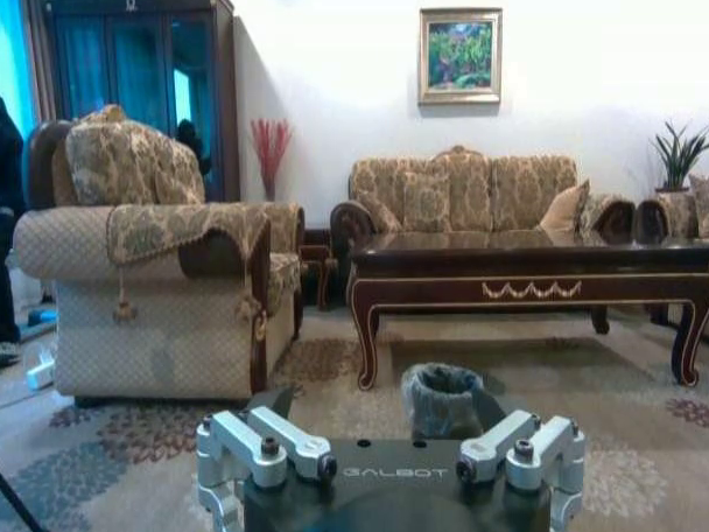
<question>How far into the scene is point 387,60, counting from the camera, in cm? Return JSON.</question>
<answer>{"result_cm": 356.1}</answer>
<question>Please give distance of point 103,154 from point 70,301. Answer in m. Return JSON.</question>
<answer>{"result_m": 0.491}</answer>
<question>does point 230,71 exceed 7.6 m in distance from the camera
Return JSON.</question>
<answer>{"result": false}</answer>
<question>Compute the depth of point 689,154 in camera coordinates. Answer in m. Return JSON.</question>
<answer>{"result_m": 3.171}</answer>
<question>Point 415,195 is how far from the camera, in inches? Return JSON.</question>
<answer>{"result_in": 126.7}</answer>
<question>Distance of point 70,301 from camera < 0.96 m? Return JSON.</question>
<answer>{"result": false}</answer>
